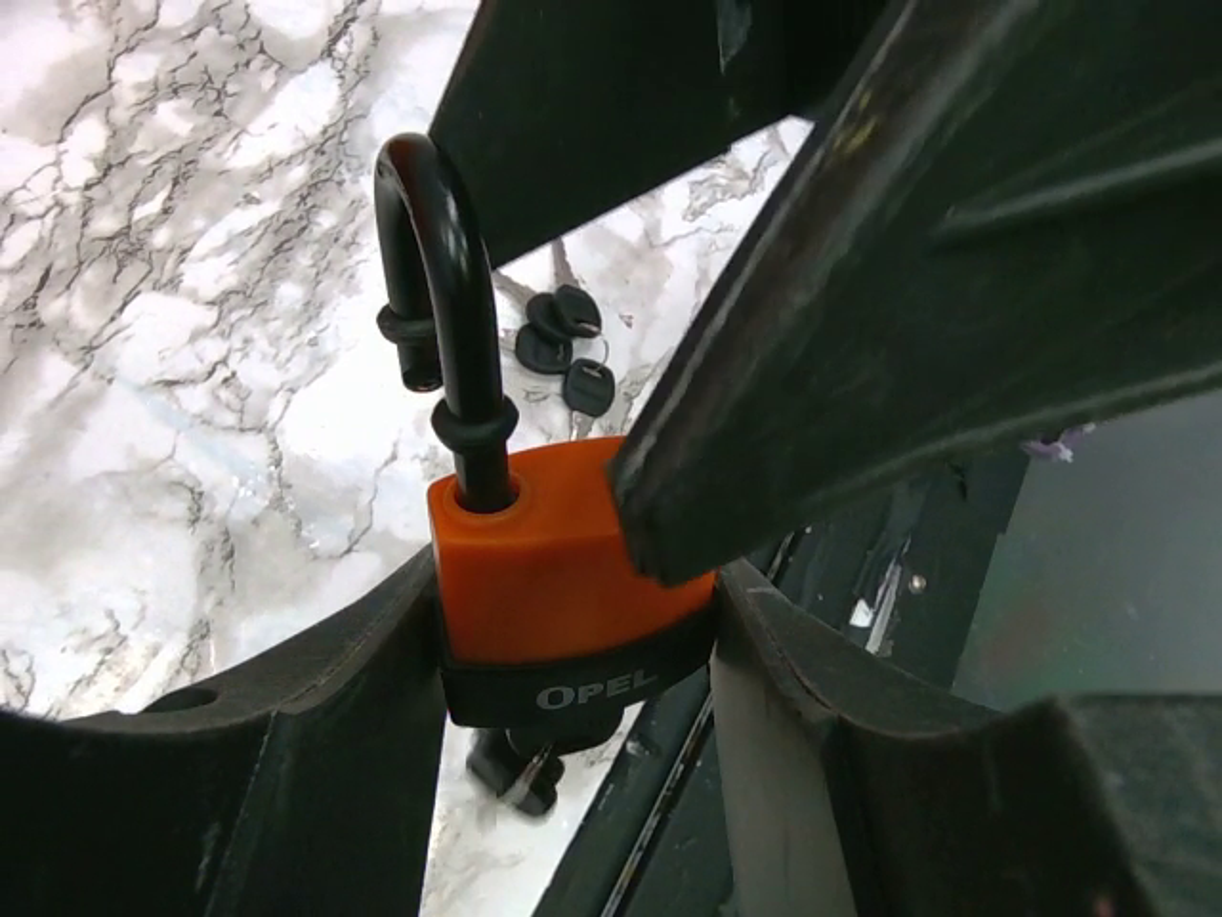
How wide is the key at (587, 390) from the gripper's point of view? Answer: 1.0in
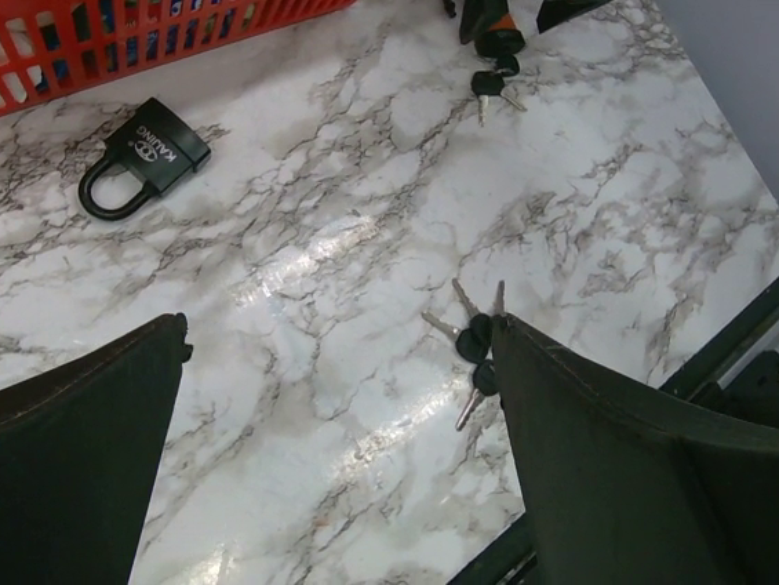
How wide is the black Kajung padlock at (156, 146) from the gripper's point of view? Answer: 2.0in
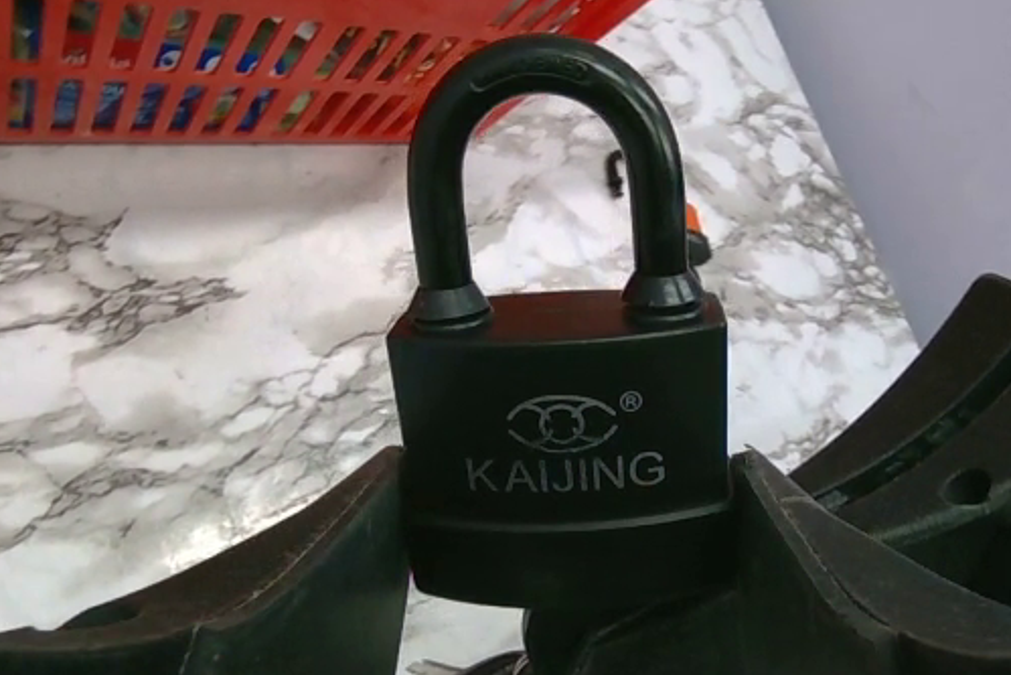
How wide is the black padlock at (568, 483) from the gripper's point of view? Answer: 2.0in
